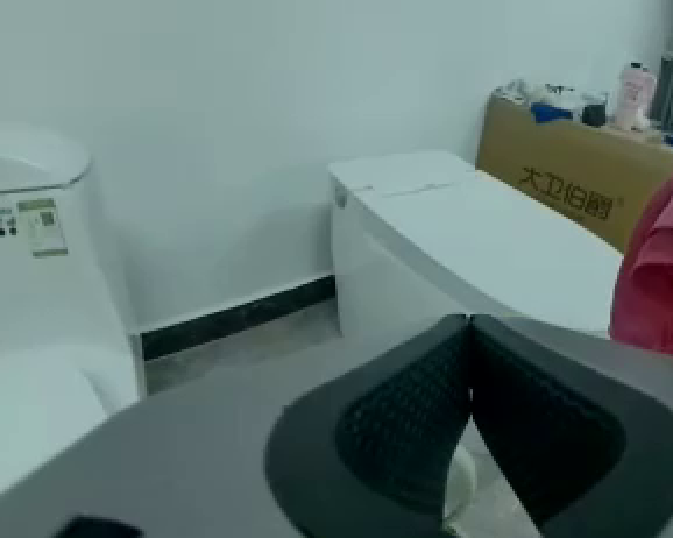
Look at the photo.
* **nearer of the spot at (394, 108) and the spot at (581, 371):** The spot at (581, 371)
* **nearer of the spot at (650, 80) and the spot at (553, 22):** The spot at (650, 80)
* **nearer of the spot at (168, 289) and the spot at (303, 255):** The spot at (168, 289)
